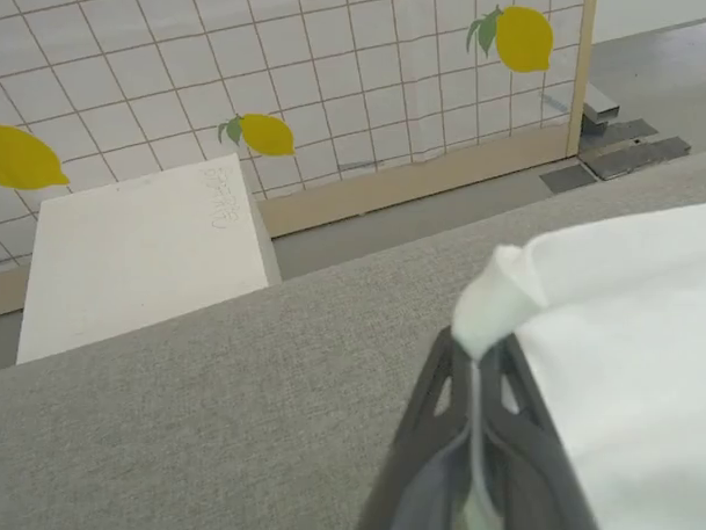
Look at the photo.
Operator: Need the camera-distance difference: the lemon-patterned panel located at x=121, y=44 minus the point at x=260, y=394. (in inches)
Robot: 16.3 inches
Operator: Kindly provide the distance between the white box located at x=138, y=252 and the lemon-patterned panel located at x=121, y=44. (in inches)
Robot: 8.0 inches
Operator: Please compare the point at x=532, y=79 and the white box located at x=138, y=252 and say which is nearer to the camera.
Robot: The white box located at x=138, y=252
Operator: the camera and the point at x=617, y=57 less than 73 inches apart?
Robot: Yes
